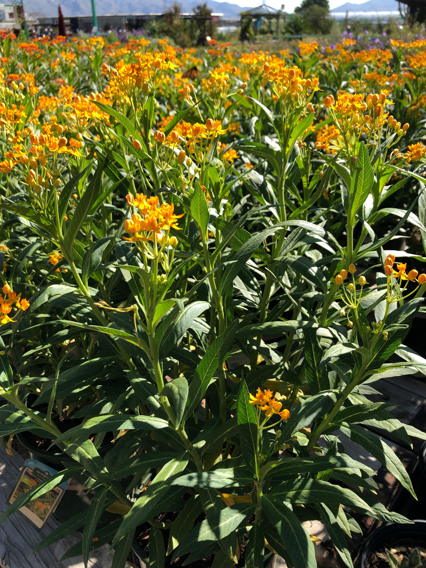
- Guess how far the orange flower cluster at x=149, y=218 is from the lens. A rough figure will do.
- 51 cm
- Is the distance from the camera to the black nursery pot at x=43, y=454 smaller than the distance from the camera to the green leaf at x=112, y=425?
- no
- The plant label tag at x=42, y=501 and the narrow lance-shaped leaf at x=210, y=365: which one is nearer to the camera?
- the narrow lance-shaped leaf
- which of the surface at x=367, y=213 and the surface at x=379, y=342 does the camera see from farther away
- the surface at x=367, y=213
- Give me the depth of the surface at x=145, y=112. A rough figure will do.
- 77 cm
